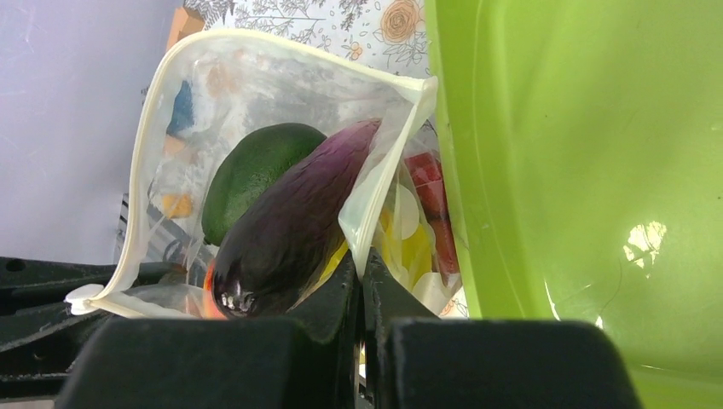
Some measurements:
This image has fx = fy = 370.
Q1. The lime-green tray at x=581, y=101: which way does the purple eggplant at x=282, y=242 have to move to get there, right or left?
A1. right

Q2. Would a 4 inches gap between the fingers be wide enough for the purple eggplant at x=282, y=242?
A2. Yep

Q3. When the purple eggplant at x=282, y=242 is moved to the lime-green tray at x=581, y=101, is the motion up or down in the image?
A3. up

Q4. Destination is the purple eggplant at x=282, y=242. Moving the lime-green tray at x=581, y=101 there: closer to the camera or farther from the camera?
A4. closer

